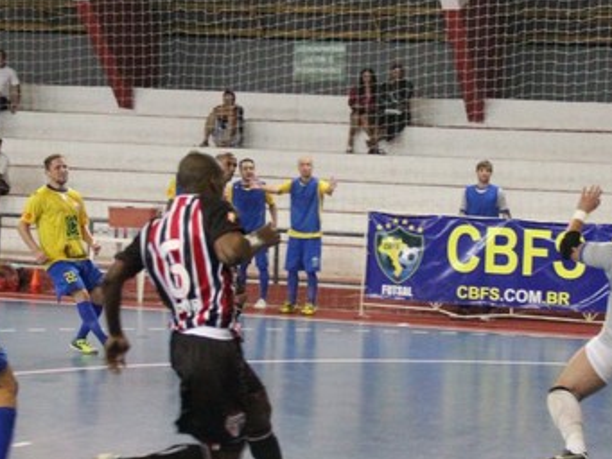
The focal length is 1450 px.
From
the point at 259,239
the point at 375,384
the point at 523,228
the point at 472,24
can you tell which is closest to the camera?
the point at 259,239

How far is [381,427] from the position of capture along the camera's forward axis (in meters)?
9.99

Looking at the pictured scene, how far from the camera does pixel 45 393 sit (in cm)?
1120

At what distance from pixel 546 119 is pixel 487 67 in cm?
125

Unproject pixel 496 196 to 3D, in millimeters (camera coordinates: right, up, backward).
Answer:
(2372, 415, -17957)

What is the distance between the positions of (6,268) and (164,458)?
12.9 m

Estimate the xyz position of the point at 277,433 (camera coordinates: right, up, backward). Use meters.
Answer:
(-0.19, -1.36, -9.68)

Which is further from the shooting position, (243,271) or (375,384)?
(243,271)

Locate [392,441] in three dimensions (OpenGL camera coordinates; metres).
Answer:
(0.56, -1.40, -9.47)

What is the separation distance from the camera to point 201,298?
669 centimetres

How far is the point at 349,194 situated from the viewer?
864 inches

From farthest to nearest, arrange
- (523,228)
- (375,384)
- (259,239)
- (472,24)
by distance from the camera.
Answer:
1. (472,24)
2. (523,228)
3. (375,384)
4. (259,239)

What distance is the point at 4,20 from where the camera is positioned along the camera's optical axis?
26.2 m

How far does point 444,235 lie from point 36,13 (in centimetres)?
1129

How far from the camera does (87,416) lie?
1021 centimetres

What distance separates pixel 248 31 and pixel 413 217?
796 centimetres

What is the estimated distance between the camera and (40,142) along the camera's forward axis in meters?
23.6

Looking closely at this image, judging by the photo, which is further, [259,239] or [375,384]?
[375,384]

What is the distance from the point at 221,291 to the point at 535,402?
529 cm

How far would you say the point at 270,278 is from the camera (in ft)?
67.7

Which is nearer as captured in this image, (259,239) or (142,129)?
(259,239)

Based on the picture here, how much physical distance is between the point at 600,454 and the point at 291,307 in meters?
9.06

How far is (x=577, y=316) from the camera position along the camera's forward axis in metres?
17.8
